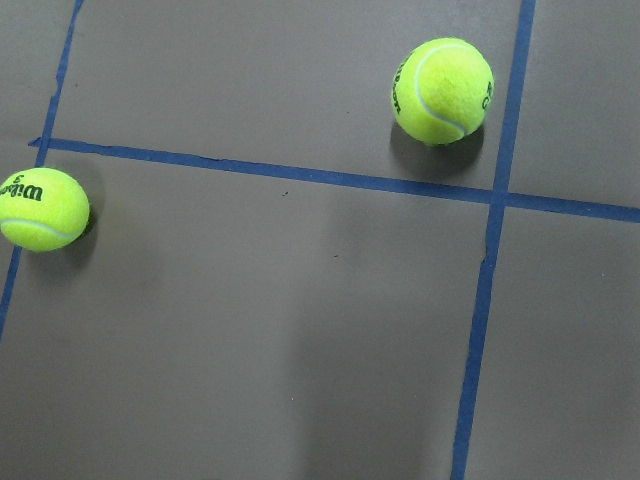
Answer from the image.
Prompt: need distance the surface at (379,329) to the surface at (226,253)
Response: Close to 0.137 metres.

Prompt: How much distance separates the camera from the surface at (421,249)?
Response: Somewhere near 0.343 metres.

Prompt: I want to know how far the surface at (90,356) is from the camera.
Response: Estimated at 0.395 metres.

Prompt: Estimate depth: the surface at (262,305).
Response: I'd say 0.366 metres.

Prompt: What is the direct line distance between the surface at (262,305) and the surface at (90,356)?
Response: It comes to 0.161 metres.

Prompt: How much distance lies between the surface at (446,19) and the surface at (421,249), point to point?
Response: It's about 0.181 metres.

